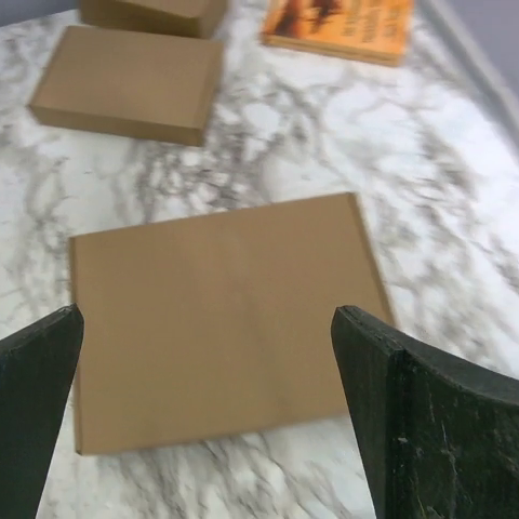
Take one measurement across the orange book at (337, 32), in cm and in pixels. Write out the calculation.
Actual size ≈ 17.8 cm
Endpoints: (262, 32), (408, 32)
Size in pixels = 408 − 262 = 146 px
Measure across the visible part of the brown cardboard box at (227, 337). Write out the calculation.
Actual size ≈ 18.1 cm
Endpoints: (208, 216), (242, 431)
Size in pixels = √((242 − 208)² + (431 − 216)²) = 218 px
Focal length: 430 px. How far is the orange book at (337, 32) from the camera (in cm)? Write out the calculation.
Distance = focal length × actual size / size in pixels = 430 × 17.8 / 146 = 52.4 cm
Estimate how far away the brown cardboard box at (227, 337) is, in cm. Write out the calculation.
Distance = focal length × actual size / size in pixels = 430 × 18.1 / 218 = 35.7 cm
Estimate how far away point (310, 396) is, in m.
0.320
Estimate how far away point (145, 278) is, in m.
0.360
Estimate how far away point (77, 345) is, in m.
0.143
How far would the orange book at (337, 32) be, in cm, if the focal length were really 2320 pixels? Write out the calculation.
Distance = focal length × actual size / size in pixels = 2320 × 17.8 / 146 = 282.8 cm
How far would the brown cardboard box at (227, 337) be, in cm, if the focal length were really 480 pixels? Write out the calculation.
Distance = focal length × actual size / size in pixels = 480 × 18.1 / 218 = 39.9 cm
